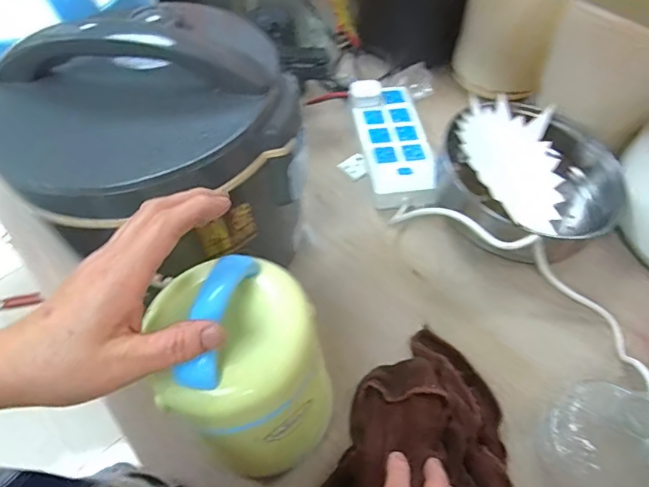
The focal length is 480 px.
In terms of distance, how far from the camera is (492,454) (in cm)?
45.0

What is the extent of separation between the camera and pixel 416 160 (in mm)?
667

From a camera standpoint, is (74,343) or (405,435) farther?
(405,435)

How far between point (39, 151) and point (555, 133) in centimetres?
60.0

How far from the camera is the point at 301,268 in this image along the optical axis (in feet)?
1.938

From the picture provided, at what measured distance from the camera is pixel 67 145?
0.431 metres

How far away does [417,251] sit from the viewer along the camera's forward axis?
62.2 centimetres

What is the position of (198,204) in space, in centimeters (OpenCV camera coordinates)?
(-7.7, -2.4, 29.5)

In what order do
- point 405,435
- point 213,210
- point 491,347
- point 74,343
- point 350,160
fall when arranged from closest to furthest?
point 74,343
point 213,210
point 405,435
point 491,347
point 350,160

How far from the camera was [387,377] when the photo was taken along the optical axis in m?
0.500

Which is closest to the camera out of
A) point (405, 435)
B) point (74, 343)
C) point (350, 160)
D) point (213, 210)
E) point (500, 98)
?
point (74, 343)

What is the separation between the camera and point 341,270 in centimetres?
59.8

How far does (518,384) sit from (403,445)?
15.4 cm

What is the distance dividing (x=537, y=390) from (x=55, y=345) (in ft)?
1.467

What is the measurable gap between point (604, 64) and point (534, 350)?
0.398 meters

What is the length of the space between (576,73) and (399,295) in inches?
15.75

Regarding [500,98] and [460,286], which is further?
[500,98]

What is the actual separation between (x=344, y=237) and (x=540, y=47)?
0.404 metres

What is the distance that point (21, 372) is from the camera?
0.842 feet

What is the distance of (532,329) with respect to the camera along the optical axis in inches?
21.30

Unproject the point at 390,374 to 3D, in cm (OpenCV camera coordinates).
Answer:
(7.0, 13.7, 50.1)

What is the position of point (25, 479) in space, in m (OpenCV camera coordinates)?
(-0.161, 0.128, 0.263)

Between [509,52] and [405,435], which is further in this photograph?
[509,52]
